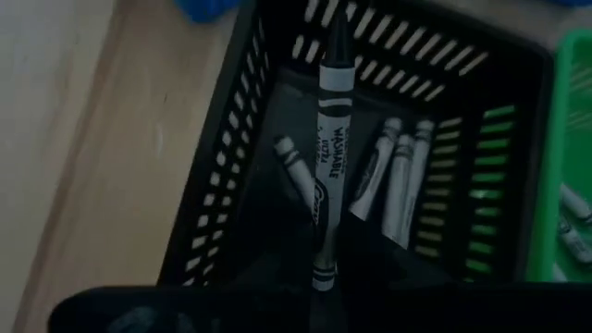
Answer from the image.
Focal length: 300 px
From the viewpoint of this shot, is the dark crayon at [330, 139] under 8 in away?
Yes.
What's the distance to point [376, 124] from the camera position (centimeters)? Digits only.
15.0
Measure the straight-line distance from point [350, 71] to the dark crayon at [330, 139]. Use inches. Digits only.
0.7
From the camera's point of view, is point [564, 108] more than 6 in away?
No.
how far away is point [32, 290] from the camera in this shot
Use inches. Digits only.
4.8
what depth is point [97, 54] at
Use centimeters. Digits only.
13.3
